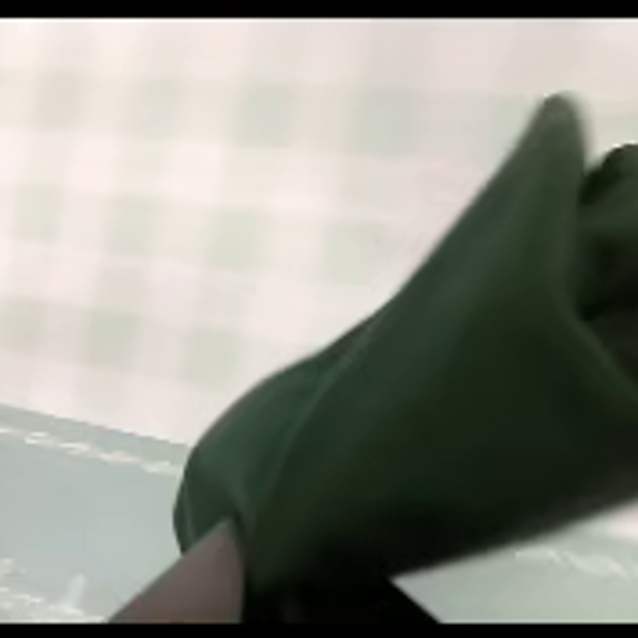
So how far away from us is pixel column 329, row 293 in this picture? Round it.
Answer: Approximately 52 cm.
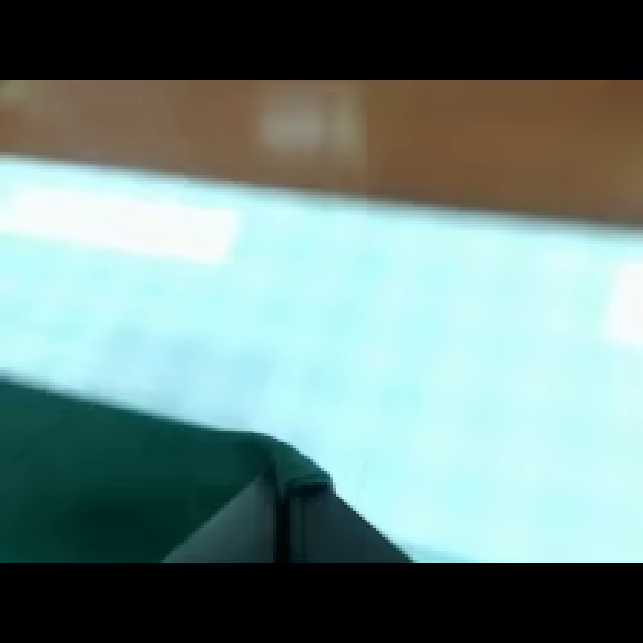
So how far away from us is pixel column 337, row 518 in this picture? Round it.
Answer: Approximately 15 cm.
